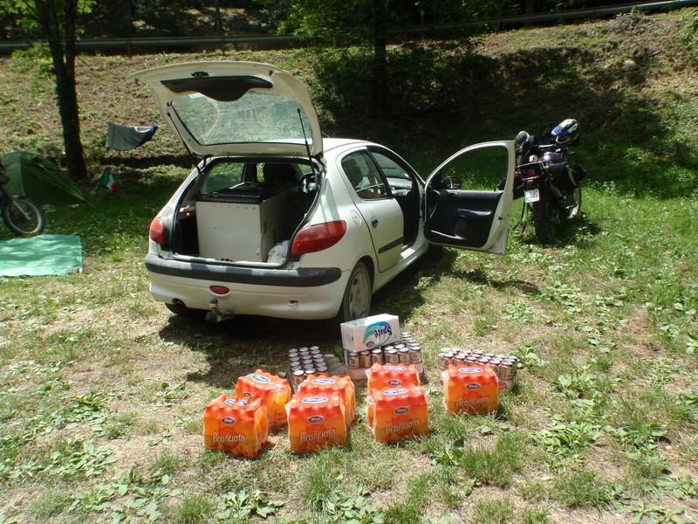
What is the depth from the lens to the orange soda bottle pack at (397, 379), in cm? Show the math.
Edge pixels: (367, 381), (418, 373)
True size across the view ~ 33.9 cm
Size in the image = sqrt((418 - 367)**2 + (381 - 373)**2) = 52 px
Focal length ~ 620 px
Depth = focal length * true size / size in the image = 620 * 33.9 / 52 = 404.2 cm
